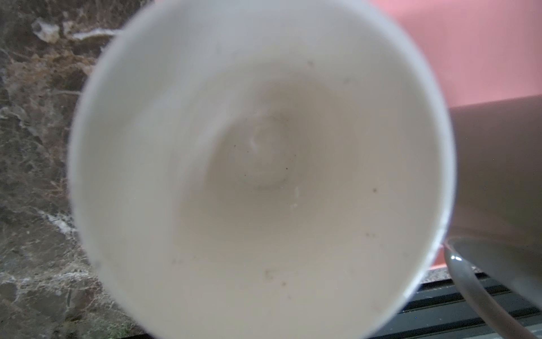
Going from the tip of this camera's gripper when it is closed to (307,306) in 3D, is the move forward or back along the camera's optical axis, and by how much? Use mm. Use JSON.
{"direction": "back", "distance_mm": 39}

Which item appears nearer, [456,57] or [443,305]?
[456,57]

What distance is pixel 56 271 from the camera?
0.521 ft

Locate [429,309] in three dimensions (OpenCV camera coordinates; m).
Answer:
(0.149, 0.120, 0.175)

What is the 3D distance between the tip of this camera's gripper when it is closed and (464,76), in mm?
186

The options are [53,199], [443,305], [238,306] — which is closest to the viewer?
[238,306]

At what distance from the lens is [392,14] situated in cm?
12.7

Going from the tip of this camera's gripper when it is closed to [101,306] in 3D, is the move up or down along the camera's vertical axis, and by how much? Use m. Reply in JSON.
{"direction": "down", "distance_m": 0.061}

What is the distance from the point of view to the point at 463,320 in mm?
179

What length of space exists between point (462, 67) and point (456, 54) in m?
0.010

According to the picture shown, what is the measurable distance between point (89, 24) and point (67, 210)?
5.06 inches

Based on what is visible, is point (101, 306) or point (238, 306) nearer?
point (238, 306)

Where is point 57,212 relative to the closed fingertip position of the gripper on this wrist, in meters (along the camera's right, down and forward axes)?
(-0.165, -0.020, 0.055)

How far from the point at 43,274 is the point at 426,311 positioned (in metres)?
0.338

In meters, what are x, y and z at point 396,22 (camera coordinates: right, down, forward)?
(0.086, -0.093, 0.129)

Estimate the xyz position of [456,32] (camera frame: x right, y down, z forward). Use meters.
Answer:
(0.130, -0.088, 0.131)

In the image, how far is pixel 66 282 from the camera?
6.34 inches

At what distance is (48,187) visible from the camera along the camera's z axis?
145 millimetres

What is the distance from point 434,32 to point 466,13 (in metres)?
0.023

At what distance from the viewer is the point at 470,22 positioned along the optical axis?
13.0cm

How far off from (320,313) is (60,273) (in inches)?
8.72

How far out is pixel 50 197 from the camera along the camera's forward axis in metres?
0.147

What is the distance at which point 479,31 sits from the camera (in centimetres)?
13.1

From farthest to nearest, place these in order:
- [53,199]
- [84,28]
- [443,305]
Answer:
1. [443,305]
2. [53,199]
3. [84,28]

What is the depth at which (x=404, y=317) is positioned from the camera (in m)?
0.176

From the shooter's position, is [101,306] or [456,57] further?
[101,306]

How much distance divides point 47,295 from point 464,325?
1.242ft
